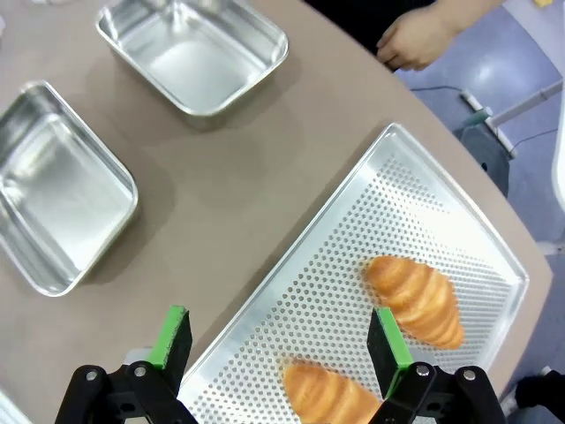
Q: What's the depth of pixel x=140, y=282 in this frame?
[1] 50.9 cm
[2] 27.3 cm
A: 2
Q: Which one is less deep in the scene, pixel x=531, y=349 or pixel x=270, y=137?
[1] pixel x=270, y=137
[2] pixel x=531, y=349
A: 1
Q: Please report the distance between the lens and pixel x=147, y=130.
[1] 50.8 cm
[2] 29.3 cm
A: 2
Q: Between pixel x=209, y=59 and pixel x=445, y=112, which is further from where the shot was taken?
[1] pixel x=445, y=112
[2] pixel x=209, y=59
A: 1
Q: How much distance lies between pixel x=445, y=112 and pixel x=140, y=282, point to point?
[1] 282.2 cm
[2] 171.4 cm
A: 2
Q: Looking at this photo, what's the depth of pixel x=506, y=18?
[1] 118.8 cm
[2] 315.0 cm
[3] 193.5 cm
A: 3
